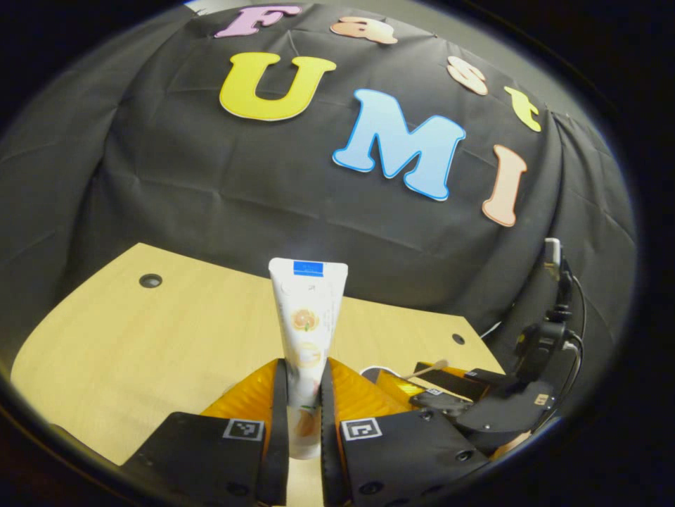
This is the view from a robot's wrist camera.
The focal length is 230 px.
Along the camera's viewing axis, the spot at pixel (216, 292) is 19 inches out.
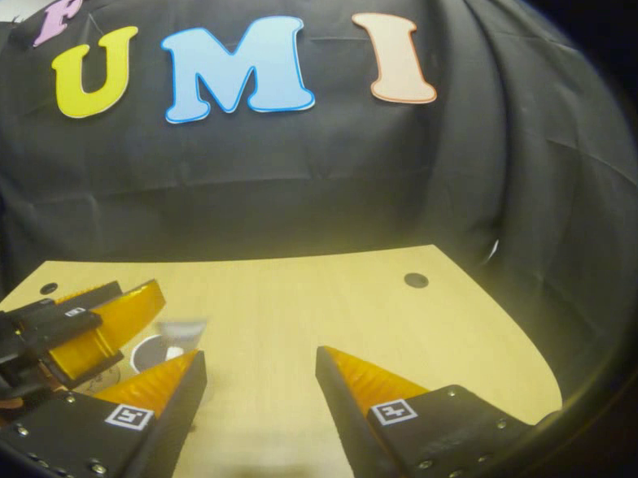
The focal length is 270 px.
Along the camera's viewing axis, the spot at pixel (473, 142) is 22 inches out.
